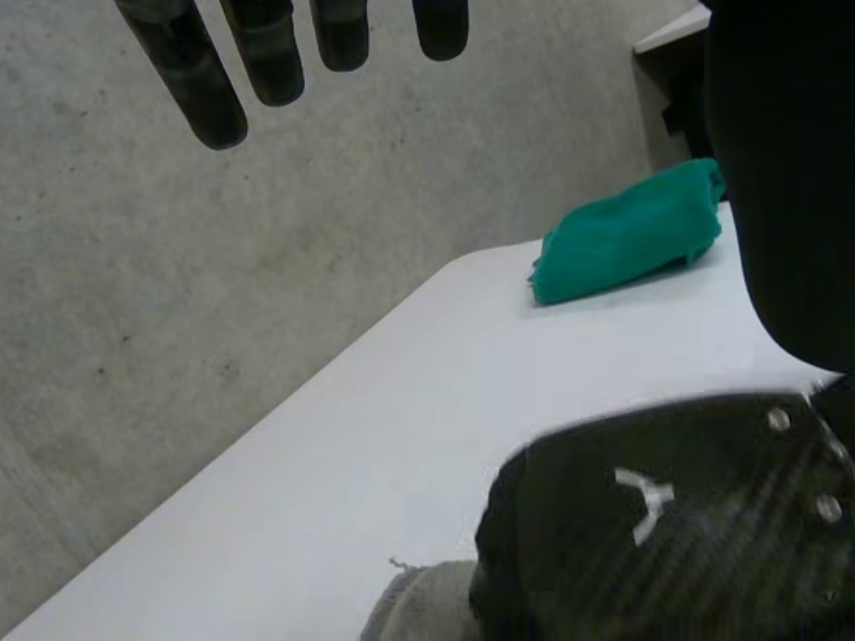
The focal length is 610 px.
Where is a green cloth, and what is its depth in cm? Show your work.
Pixel: (619, 237)
Endpoints: (535, 269), (717, 202)
Span in the image = √((717 - 535)² + (269 - 202)²) = 194 px
True span ≈ 20.7 cm
Distance from the camera = focal length × true span / span in the image = 610 × 20.7 / 194 = 65.1 cm
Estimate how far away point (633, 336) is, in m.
0.541
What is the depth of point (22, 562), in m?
0.548
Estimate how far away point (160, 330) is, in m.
0.663
